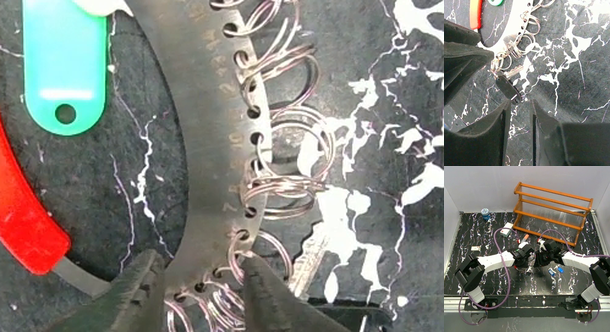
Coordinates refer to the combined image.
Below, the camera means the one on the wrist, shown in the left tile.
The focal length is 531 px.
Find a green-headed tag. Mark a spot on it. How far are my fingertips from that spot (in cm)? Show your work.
Where the fingertips would meet: pixel (200, 265), depth ≈ 14.9 cm
Green-headed tag: pixel (62, 39), depth ≈ 14.5 cm
Ahead = object depth - fingertip depth = 14.5 - 14.9 = -0.4 cm
Right of the fingertips ≈ -3.8 cm
Down from the fingertips ≈ -6.3 cm
Total distance = sqrt(ahead^2 + right^2 + down^2) = sqrt((-0.4)^2 + (-3.8)^2 + (-6.3)^2) = 7.4 cm
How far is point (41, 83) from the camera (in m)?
0.149
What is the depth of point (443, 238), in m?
0.180
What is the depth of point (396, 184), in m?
0.171
